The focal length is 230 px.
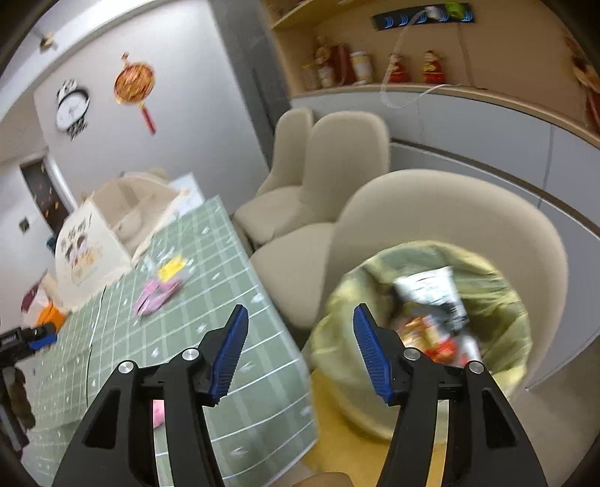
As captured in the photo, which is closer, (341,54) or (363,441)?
(363,441)

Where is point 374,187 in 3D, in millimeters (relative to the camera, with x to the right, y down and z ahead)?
(101, -88, 302)

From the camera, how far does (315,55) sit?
96.6 centimetres

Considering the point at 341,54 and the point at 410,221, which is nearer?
the point at 410,221

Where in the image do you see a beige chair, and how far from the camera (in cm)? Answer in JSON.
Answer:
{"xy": [450, 210], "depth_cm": 24.2}

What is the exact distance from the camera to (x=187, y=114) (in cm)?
153.0

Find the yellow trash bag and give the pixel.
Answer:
(503, 300)

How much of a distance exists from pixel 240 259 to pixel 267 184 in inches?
41.91

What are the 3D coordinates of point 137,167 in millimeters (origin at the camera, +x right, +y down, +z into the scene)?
(-1397, -721, 1518)

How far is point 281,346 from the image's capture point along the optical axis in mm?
261

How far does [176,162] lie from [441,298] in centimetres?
208.5

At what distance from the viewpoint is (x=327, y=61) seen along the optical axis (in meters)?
0.960

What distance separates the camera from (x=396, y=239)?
0.291 m

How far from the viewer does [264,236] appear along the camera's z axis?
3.470ft

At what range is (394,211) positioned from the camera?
28.6cm

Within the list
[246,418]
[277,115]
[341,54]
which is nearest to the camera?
[246,418]

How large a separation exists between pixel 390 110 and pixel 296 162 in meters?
0.619

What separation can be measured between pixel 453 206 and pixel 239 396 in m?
0.341

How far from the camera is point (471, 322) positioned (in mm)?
223
